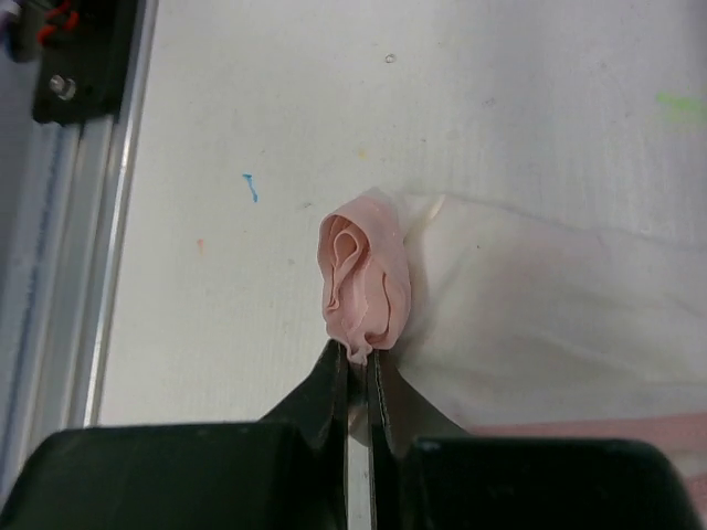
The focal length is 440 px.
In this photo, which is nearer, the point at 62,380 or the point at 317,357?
the point at 317,357

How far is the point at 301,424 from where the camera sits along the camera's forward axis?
8.2 cm

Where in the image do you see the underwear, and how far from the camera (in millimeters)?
(531,297), 135 millimeters

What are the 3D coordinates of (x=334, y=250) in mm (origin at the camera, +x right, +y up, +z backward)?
(-9, 7, -143)

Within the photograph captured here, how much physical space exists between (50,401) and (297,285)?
0.155 m

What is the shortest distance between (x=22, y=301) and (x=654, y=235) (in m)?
0.301

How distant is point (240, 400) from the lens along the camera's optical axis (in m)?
0.175

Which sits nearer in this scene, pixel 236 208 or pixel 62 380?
pixel 236 208

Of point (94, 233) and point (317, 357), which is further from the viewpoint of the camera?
point (94, 233)

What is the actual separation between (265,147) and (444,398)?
0.131 meters

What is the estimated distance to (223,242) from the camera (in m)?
0.194

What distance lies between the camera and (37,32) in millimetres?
292

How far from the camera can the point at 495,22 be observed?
0.516 ft

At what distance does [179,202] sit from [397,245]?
12.3 cm

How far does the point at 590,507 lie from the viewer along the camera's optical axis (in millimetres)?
30

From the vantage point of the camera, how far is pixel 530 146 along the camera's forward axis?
14.4cm

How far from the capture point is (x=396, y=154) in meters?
0.165

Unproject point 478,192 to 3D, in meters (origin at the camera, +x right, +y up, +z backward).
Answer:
(0.040, 0.027, -0.149)

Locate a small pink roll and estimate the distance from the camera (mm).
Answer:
[366,282], 138 mm
